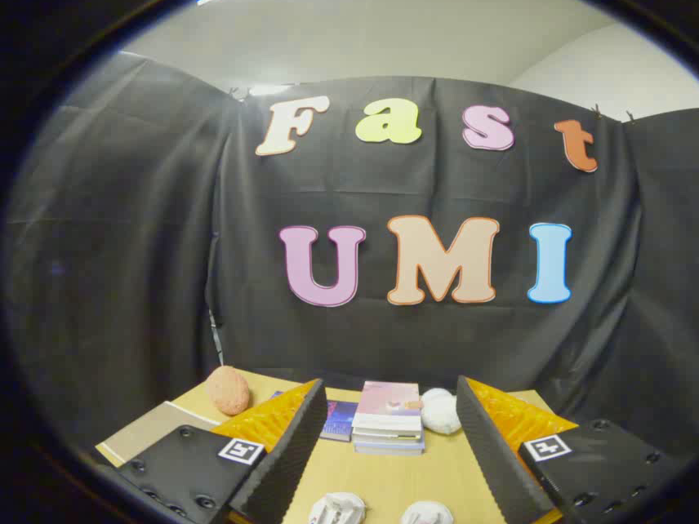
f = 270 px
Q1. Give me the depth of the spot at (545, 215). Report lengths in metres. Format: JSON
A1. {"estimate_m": 0.735}

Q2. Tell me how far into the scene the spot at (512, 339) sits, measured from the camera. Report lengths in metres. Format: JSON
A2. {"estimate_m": 0.762}

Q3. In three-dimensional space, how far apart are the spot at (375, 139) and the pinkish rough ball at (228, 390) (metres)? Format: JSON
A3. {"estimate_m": 1.028}

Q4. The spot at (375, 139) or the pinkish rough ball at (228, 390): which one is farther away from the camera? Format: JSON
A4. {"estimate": "spot at (375, 139)"}

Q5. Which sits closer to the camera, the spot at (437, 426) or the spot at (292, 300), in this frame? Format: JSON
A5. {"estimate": "spot at (437, 426)"}

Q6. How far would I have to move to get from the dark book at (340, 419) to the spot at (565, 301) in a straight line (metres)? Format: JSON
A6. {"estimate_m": 0.858}

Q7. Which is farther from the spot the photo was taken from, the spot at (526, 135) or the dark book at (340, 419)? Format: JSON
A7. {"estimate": "spot at (526, 135)"}

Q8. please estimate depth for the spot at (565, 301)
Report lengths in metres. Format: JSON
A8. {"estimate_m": 0.706}

